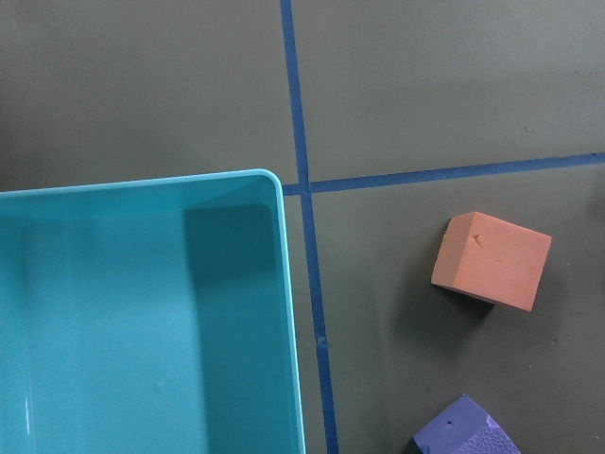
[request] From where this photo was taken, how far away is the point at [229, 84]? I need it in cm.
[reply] About 39.4 cm.
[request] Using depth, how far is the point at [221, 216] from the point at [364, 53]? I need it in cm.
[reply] About 19.5 cm.
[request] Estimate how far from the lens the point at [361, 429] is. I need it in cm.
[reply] About 38.3 cm.
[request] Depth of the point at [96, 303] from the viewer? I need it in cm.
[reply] About 38.0 cm.
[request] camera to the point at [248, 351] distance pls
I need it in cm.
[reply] About 38.2 cm.
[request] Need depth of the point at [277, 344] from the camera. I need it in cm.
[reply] About 38.3 cm.
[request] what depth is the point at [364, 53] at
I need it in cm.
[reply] About 39.8 cm.
